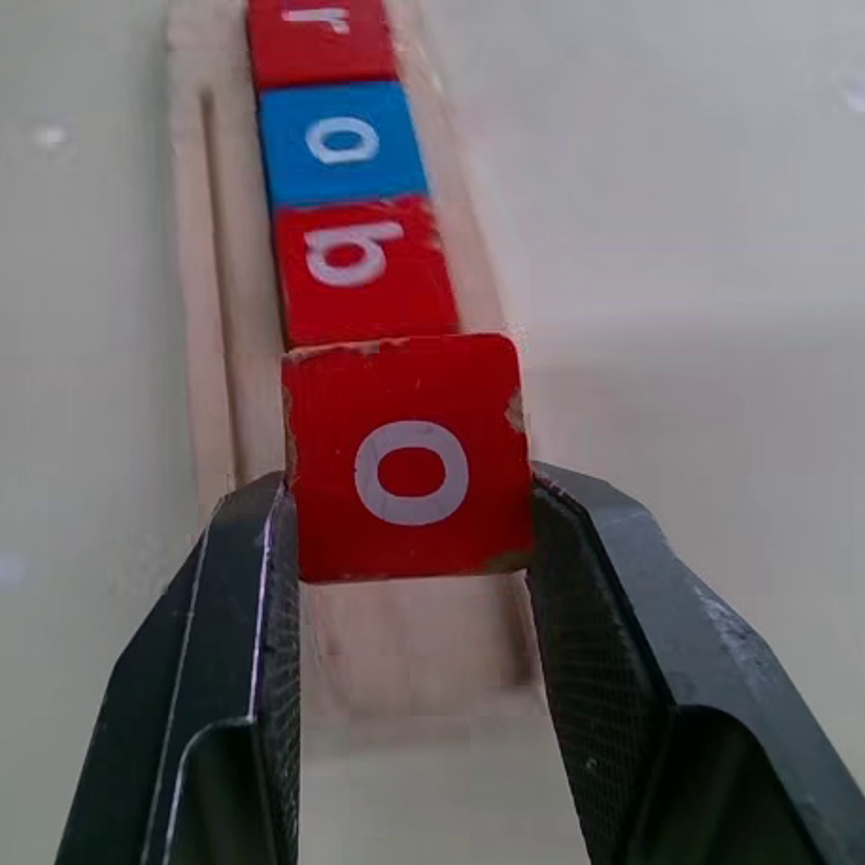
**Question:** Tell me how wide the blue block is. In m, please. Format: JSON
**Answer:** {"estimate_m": 0.032}

